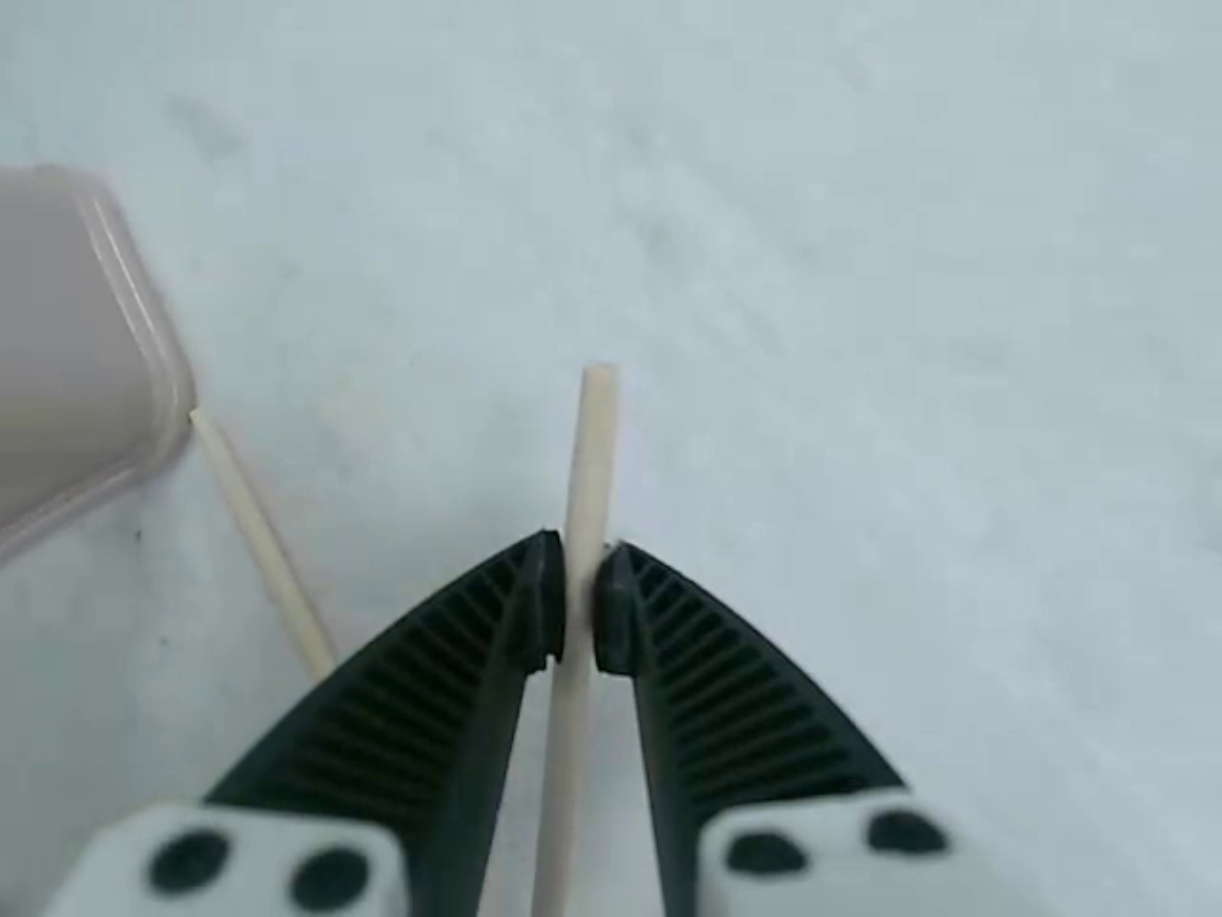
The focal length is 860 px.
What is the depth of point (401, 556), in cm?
17.4
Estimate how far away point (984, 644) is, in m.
0.15
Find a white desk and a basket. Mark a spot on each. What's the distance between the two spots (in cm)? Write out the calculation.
White desk: at (917, 268), depth ≈ 15.1 cm
Basket: at (67, 365), depth ≈ 16.5 cm
Gap in the image plane ≈ 15.8 cm
Depth gap = 16.5 - 15.1 = 1.4 cm
Distance = sqrt(gap in the image plane^2 + depth gap^2) = sqrt(15.8^2 + 1.4^2) = 15.9 cm
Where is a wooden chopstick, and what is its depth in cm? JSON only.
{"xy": [594, 461], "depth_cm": 15.3}
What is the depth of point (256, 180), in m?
0.18
